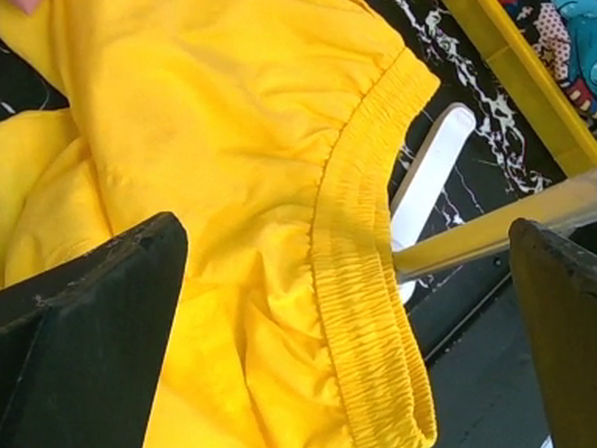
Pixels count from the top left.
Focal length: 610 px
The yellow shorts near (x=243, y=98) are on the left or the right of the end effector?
left
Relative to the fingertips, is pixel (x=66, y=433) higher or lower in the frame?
lower
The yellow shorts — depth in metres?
0.45 m
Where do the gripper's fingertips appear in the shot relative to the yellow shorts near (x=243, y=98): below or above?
below
